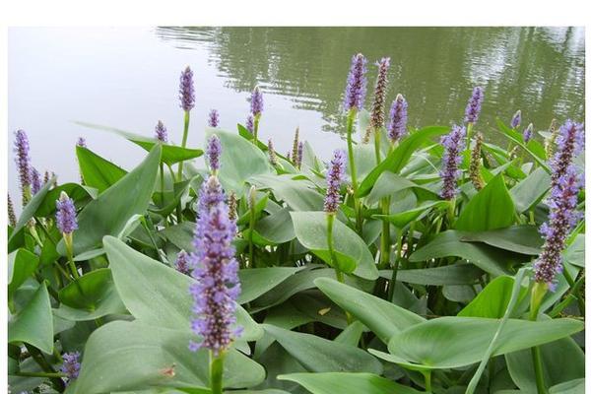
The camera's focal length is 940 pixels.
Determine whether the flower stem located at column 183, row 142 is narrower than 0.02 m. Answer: Yep
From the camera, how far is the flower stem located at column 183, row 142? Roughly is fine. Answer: 1.6 m
